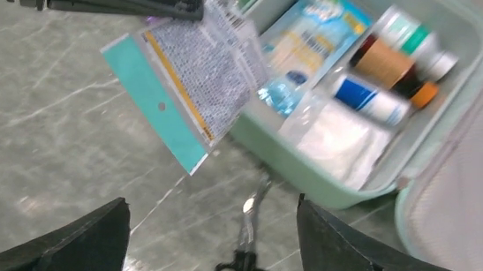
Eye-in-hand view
Question: For the brown bottle, is its width over 30 mm?
A) No B) Yes
Answer: B) Yes

Question: Tell me how long the brown bottle is, end to end.
A) 167 mm B) 98 mm
Answer: B) 98 mm

Question: Let me know the depth of the brown bottle.
A) 663 mm B) 226 mm C) 387 mm D) 1135 mm
Answer: C) 387 mm

